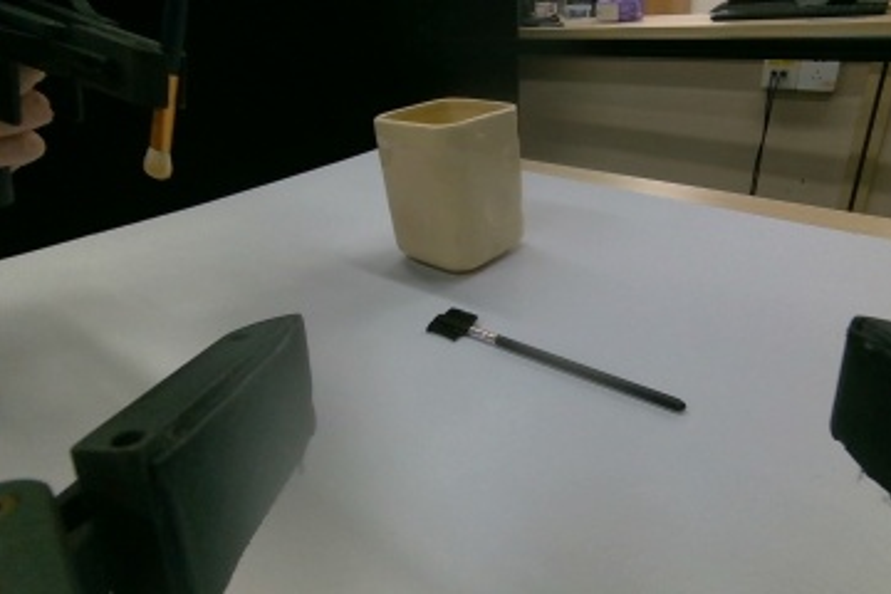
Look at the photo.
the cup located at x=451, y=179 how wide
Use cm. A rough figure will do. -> Maybe 10 centimetres.
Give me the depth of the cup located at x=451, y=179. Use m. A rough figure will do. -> About 0.36 metres from the camera.
